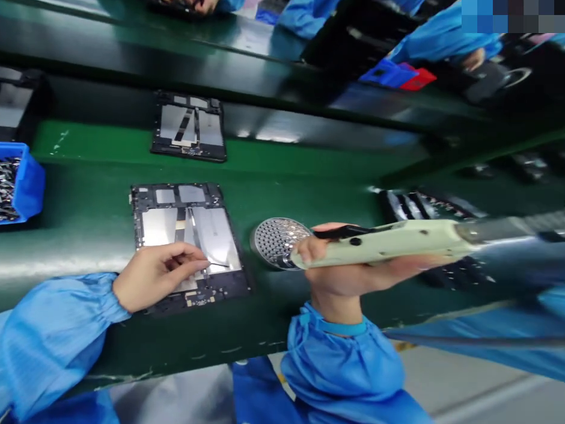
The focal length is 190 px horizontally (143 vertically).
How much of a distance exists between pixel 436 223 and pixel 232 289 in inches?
8.60

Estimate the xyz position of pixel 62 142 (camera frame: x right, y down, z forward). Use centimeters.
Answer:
(-35.7, -16.3, 20.9)

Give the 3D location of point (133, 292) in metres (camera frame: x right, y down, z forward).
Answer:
(-0.133, 0.104, 0.142)

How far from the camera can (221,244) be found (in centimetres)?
27.9

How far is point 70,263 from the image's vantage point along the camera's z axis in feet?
0.515

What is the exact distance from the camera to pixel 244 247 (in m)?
0.307

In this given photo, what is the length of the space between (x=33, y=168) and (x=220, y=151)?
314 mm

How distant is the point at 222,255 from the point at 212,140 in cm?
30.8

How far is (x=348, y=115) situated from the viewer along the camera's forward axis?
941mm

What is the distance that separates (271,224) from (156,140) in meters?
0.303

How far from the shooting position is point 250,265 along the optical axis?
0.296 meters

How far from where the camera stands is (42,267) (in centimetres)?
13.5

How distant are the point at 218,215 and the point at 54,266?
0.245 metres

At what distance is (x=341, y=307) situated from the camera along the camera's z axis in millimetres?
252

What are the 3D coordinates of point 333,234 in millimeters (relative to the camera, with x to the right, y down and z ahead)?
(47, 32, 238)

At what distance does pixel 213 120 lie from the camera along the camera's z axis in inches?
16.30

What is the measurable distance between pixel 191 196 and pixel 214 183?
55 millimetres

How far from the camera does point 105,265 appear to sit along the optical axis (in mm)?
184
